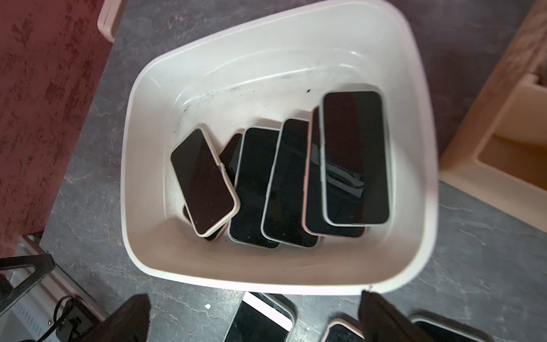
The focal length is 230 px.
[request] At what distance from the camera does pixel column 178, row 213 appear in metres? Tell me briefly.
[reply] About 0.362 metres.
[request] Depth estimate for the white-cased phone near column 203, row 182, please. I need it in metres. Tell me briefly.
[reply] Around 0.323 metres.
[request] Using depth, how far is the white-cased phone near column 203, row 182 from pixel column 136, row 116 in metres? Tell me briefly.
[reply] About 0.133 metres, straight-line.
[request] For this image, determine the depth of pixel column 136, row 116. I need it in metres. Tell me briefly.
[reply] About 0.320 metres.
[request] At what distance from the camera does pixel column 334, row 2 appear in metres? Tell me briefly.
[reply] Roughly 0.263 metres from the viewpoint.
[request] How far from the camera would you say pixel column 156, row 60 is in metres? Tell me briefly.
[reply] Depth: 0.316 metres.
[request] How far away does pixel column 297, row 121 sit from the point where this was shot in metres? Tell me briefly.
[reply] 0.314 metres or so.
